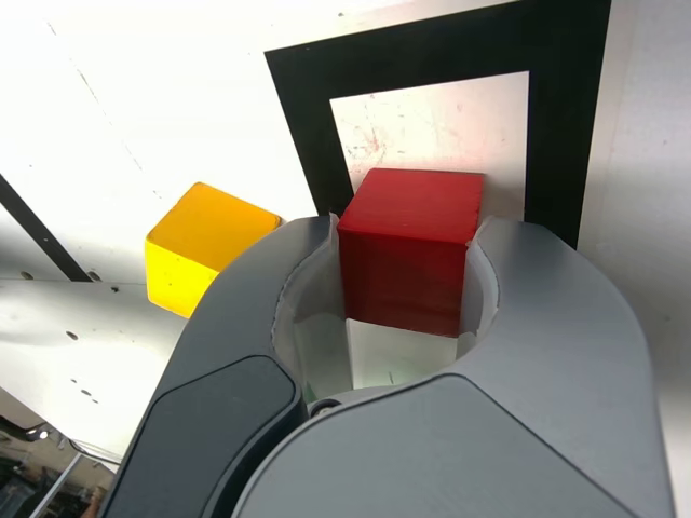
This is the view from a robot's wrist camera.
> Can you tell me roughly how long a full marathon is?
About 42 kilometres
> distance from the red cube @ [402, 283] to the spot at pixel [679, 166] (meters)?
0.090m
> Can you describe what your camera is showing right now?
A grey gripper is around a red cube on a white surface with a thick black square outline, and a yellow cube lies to the left.
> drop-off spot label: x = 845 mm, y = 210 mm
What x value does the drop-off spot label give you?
845 mm
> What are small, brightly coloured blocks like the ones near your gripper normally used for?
Stacking, sorting or grasping practice
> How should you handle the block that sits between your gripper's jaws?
Close the jaws evenly on its opposite sides and lift it straight up without twisting.
